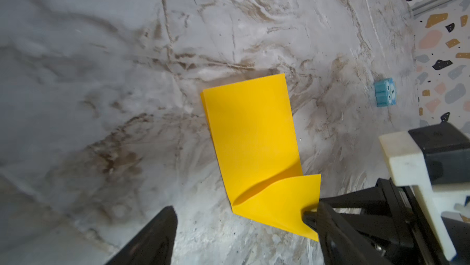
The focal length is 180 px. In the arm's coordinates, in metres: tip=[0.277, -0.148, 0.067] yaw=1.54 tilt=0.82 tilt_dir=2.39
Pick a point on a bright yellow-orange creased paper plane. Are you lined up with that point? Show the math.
Bright yellow-orange creased paper plane: pixel (270, 191)
Where the gripper would land, going straight down: (201, 191)
Gap right in the image ≈ 0.066 m
Gap up in the image ≈ -0.009 m
Image right, in the arm's axes = (cos(yaw), sin(yaw)) = (cos(1.54), sin(1.54)) = (0.031, 1.000)
Image up, in the arm's axes = (-sin(yaw), cos(yaw)) = (-1.000, 0.031)
Move = gap right · image right + gap up · image up = 0.066 · (0.031, 1.000) + (-0.009) · (-1.000, 0.031) = (0.011, 0.066) m
New position = tip + move = (0.277, -0.148) + (0.011, 0.066) = (0.288, -0.082) m
Distance to move = √(0.011² + 0.066²) = 0.067 m
Lined up (within 0.02 m)? 0.067 ≥ 0.02, so no
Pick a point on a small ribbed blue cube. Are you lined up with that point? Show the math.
Small ribbed blue cube: pixel (385, 87)
Where the gripper would land, going straight down: (201, 191)
Gap right in the image ≈ 0.366 m
Gap up in the image ≈ 0.131 m
Image right, in the arm's axes = (cos(yaw), sin(yaw)) = (cos(1.54), sin(1.54)) = (0.031, 1.000)
Image up, in the arm's axes = (-sin(yaw), cos(yaw)) = (-1.000, 0.031)
Move = gap right · image right + gap up · image up = 0.366 · (0.031, 1.000) + 0.131 · (-1.000, 0.031) = (-0.120, 0.370) m
New position = tip + move = (0.277, -0.148) + (-0.120, 0.370) = (0.157, 0.222) m
Distance to move = √((-0.120)² + 0.370²) = 0.389 m
Lined up (within 0.02 m)? 0.389 ≥ 0.02, so no
